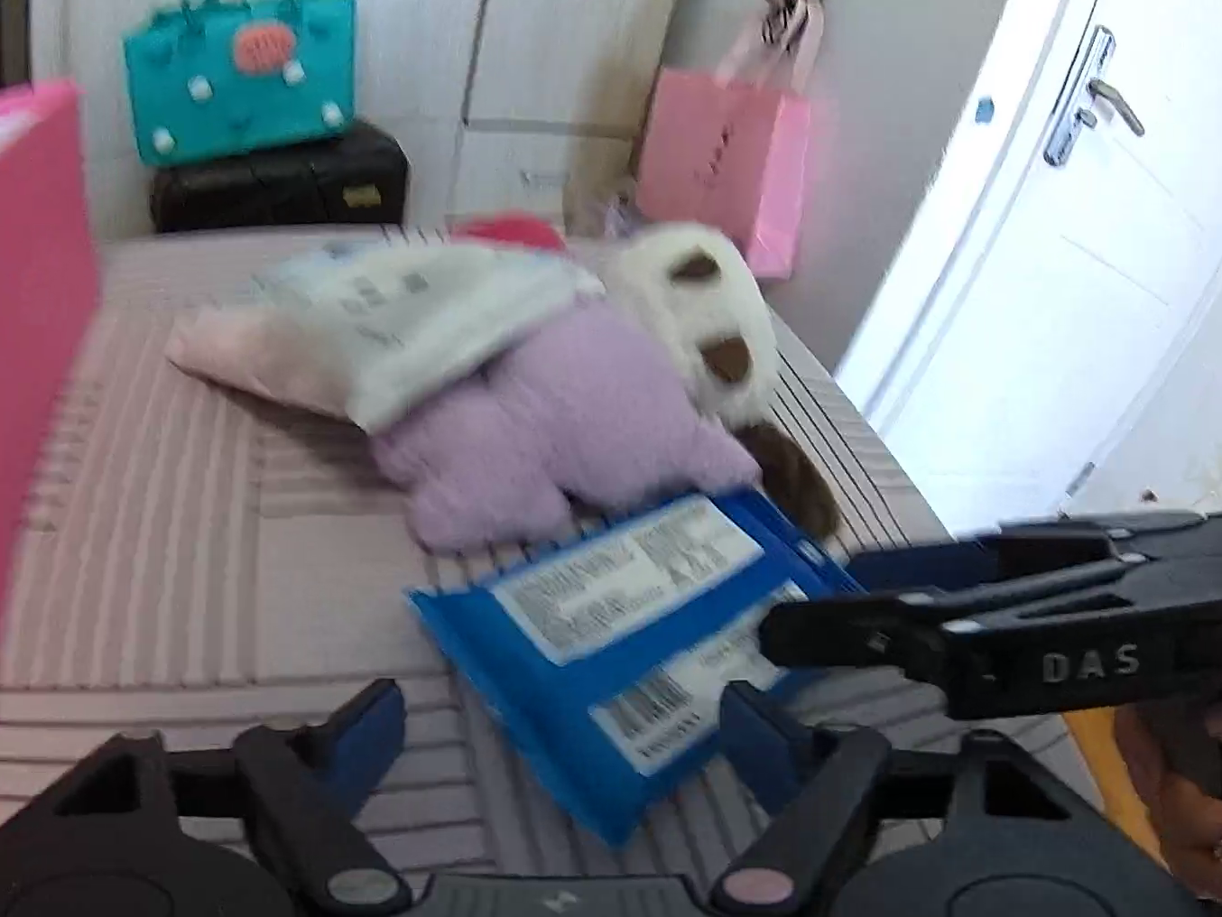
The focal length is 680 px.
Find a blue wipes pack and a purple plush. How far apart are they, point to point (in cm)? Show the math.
Blue wipes pack: at (605, 653), depth ~ 17.5 cm
Purple plush: at (585, 412), depth ~ 20.3 cm
Difference across the image ~ 6.8 cm
Depth difference = 20.3 - 17.5 = 2.8 cm
Distance = sqrt(difference across the image**2 + depth difference**2) = sqrt(6.8**2 + 2.8**2) = 7.4 cm
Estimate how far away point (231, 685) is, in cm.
15.9
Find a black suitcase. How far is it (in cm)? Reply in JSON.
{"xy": [349, 180], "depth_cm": 75.8}
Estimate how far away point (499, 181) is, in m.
1.077
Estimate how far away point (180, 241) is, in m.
0.298
